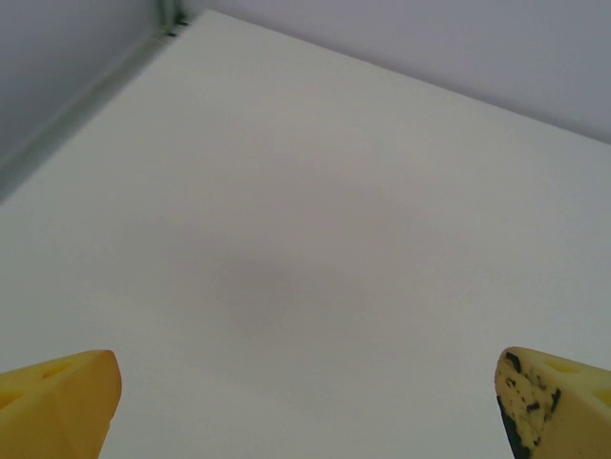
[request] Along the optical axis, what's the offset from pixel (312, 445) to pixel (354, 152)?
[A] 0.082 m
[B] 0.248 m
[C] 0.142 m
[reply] [C]
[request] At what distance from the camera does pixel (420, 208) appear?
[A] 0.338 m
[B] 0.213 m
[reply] [A]
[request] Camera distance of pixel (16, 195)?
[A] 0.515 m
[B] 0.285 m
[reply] [B]
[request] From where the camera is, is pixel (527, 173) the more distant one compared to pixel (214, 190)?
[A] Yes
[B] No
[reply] [A]
